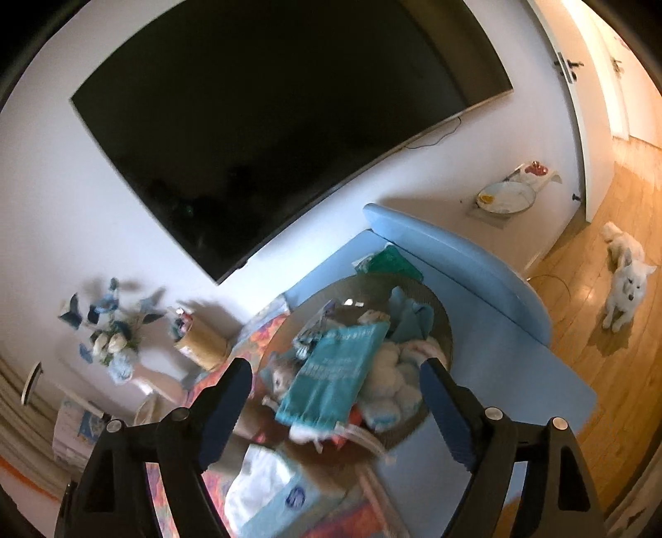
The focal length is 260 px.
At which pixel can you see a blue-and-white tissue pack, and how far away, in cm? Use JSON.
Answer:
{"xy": [281, 493], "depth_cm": 21.3}

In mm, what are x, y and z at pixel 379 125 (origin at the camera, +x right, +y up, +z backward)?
(88, 325, -409)

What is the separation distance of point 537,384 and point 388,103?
522 millimetres

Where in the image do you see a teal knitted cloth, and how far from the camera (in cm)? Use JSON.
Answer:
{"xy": [334, 372], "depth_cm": 24.6}

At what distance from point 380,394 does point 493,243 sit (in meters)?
0.827

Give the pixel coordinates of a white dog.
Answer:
[625,285]

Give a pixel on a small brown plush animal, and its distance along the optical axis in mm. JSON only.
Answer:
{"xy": [277, 378], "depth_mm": 295}

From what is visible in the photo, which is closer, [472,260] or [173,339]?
[472,260]

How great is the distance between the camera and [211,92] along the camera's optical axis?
0.289 meters

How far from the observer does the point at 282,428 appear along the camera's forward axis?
28.2 cm

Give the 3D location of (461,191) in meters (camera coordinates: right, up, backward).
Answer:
(0.384, 0.310, -0.661)

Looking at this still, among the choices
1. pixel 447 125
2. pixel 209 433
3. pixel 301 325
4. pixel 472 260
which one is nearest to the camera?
pixel 209 433

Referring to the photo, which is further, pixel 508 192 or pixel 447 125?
pixel 508 192

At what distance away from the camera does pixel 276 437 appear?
0.898ft

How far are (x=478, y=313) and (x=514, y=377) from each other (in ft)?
0.360

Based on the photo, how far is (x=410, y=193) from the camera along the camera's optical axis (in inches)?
23.94

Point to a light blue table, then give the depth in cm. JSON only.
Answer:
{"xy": [516, 363], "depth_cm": 23.6}

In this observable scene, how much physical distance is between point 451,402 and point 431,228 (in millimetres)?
322

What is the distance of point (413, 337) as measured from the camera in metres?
0.277

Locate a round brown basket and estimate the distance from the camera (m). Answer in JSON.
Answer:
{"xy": [444, 330], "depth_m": 0.247}

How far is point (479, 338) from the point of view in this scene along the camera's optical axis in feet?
0.942

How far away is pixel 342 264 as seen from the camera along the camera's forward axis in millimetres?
565

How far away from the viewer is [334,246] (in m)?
0.612
